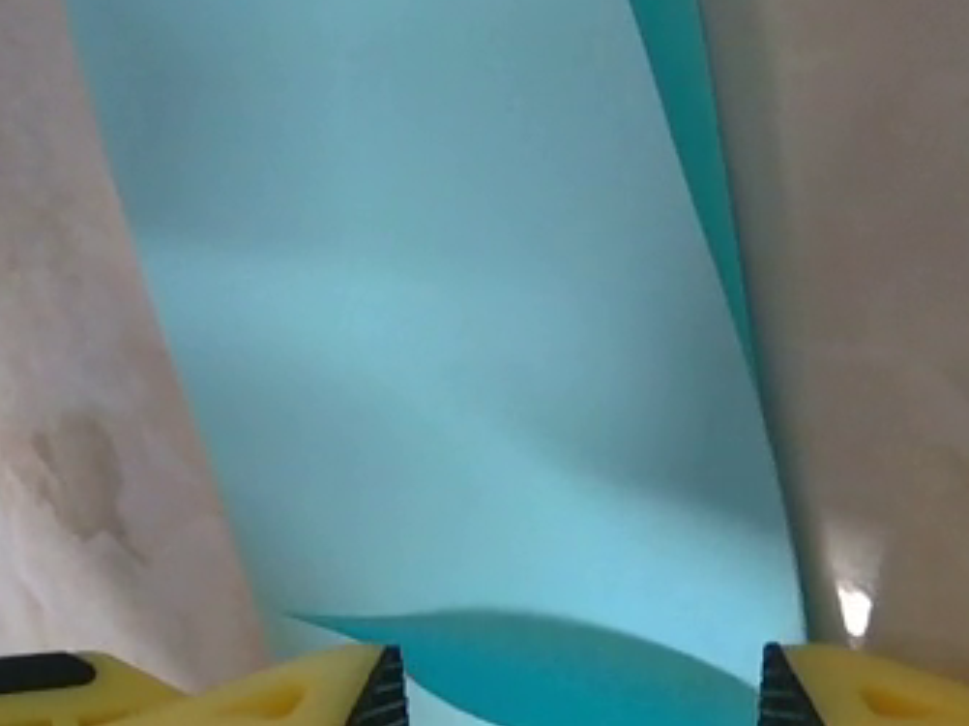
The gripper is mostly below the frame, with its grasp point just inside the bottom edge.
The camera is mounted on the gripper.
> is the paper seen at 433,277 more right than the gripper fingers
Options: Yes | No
No
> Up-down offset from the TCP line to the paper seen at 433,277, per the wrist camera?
Up 1.8 cm.
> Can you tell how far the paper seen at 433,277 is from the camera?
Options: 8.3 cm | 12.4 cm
12.4 cm
